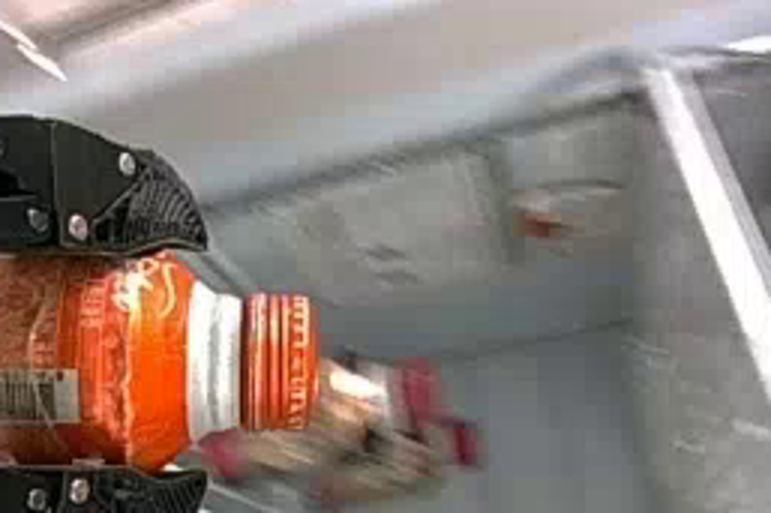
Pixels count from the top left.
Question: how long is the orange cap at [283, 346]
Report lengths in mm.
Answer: 34 mm

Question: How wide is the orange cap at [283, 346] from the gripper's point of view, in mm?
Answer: 18 mm

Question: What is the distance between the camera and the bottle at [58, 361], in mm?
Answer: 138 mm

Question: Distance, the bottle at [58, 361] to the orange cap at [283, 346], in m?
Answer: 0.050 m

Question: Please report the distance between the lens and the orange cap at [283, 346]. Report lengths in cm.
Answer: 16.3 cm

